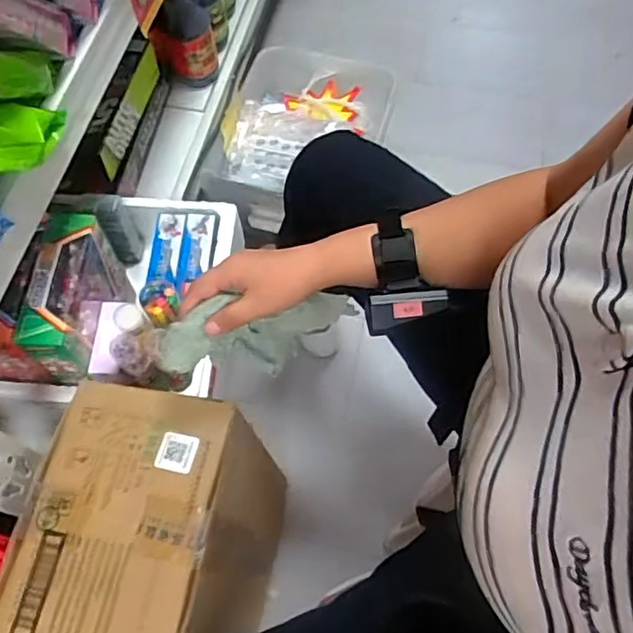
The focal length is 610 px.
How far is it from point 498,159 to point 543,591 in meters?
1.101

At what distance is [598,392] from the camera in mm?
271

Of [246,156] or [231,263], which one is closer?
[231,263]

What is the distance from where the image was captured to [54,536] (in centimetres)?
60.2

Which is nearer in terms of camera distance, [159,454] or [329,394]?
[159,454]

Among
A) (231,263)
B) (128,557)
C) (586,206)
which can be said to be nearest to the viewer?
(586,206)

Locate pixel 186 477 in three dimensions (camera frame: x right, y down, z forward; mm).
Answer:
(-132, 163, 618)

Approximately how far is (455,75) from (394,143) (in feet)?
0.674

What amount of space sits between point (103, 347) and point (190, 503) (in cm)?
24.3

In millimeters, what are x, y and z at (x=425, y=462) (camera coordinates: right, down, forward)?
(180, 243, 1009)

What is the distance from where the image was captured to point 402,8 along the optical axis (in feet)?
4.384

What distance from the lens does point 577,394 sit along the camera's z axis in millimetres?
283

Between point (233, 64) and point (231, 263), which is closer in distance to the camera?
point (231, 263)

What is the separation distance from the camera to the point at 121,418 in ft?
2.142

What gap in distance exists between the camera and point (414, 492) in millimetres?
988

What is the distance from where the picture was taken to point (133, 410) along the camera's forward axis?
25.78 inches

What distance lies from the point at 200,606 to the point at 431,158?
3.127 feet

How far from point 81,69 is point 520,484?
24.47 inches

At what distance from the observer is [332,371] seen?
1060 millimetres

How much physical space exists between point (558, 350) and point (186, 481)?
1.406ft

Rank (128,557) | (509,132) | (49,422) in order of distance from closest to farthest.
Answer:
(128,557), (49,422), (509,132)

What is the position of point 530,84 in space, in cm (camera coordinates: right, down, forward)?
(44.0, -47.8, 125.3)

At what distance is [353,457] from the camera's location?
3.340ft
